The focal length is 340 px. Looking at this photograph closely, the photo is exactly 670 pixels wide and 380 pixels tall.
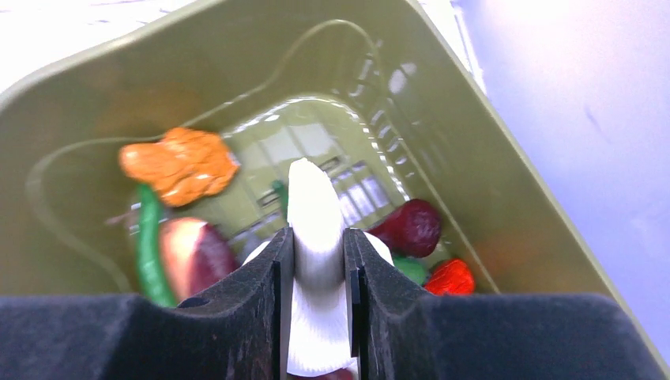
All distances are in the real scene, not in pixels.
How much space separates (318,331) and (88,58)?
0.596 ft

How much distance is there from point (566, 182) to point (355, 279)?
12.47 inches

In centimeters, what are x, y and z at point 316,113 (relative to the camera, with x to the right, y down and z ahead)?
(-2.1, -7.8, 33.9)

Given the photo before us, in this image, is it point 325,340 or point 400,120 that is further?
point 400,120

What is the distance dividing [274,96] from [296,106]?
0.085ft

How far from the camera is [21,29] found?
1.145 ft

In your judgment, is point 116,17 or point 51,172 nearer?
point 51,172

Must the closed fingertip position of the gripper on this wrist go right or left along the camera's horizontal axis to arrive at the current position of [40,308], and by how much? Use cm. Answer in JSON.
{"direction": "left", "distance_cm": 2.2}

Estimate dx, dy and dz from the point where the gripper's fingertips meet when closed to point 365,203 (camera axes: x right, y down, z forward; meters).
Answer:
(0.033, -0.007, 0.177)

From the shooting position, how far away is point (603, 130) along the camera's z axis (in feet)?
0.97

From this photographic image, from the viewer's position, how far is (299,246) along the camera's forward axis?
5.41 inches

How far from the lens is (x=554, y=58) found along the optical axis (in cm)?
32.8

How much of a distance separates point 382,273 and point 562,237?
6.25 inches

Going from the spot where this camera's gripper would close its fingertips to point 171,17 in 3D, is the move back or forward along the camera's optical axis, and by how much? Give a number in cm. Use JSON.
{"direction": "forward", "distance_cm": 3.4}

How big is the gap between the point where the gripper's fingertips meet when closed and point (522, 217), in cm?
14.3

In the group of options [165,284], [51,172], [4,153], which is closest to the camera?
[4,153]

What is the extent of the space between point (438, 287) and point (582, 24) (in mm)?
258

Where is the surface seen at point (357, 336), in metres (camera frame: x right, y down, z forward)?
(0.005, 0.033, 0.077)

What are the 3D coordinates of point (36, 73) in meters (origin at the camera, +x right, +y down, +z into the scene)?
(-0.154, -0.061, 0.174)

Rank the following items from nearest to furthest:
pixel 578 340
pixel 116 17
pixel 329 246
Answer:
pixel 578 340
pixel 329 246
pixel 116 17

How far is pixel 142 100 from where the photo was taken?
0.23 meters

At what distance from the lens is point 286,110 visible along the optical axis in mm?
336

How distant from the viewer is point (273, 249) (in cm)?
11.3

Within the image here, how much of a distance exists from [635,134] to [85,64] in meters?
0.38

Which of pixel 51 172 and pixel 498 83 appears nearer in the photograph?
pixel 51 172

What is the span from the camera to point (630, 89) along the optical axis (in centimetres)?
26.6

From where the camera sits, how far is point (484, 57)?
0.38 m
